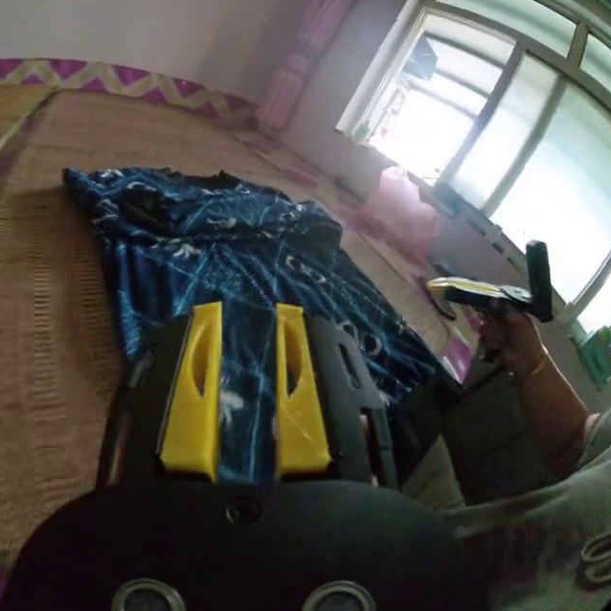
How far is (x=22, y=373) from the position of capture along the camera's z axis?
6.93 inches

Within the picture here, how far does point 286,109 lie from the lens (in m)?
1.905

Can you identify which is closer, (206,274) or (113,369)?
(113,369)

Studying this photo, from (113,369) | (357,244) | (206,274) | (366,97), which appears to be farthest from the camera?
(366,97)

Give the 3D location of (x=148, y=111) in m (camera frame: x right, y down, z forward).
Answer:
(-0.857, -1.153, 1.146)

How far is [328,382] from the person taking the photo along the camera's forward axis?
0.085m

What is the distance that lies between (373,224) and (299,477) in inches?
53.37

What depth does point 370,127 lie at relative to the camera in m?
1.789

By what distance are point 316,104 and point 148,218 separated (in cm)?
205.4

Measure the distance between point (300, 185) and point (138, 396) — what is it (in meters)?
1.322

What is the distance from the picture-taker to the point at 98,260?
33.6 centimetres

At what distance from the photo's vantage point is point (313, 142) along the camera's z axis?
1.922 meters

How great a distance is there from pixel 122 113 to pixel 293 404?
5.283 feet

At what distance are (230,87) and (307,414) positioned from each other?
2.604 m

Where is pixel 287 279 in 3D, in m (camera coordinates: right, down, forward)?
(-0.036, -0.055, 0.563)

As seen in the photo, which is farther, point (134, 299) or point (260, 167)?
point (260, 167)

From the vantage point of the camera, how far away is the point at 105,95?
1.147 metres

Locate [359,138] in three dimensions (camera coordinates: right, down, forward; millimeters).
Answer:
(455, -1244, 1815)

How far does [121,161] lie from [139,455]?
851 mm

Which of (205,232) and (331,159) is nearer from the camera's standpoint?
(205,232)

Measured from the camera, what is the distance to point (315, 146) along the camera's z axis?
1925 millimetres

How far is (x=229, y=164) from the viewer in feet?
3.222

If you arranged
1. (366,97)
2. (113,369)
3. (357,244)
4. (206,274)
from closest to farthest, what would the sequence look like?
(113,369), (206,274), (357,244), (366,97)
